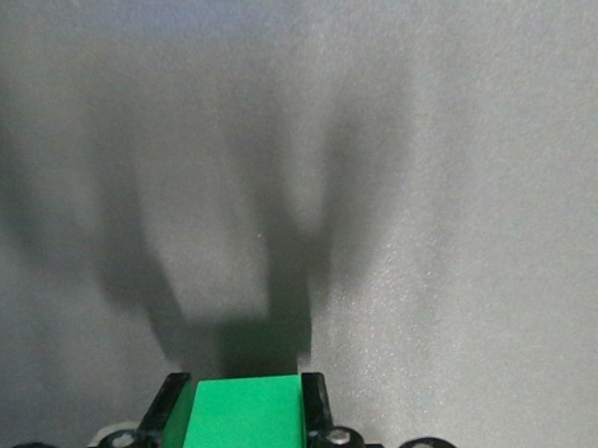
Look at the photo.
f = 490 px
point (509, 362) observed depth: 17.7 centimeters
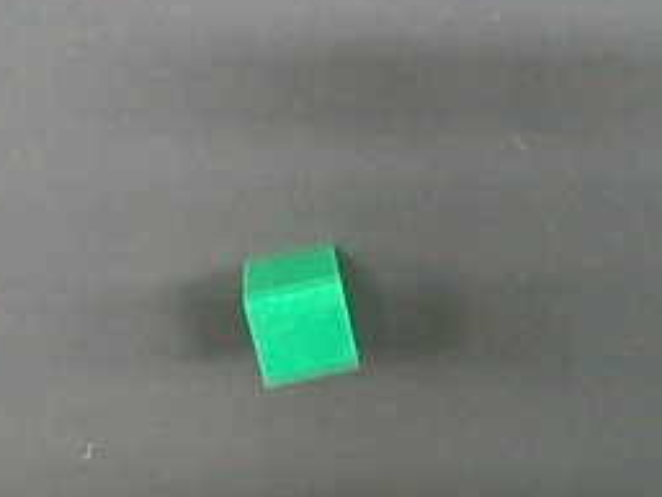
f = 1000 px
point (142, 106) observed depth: 35.7 centimeters
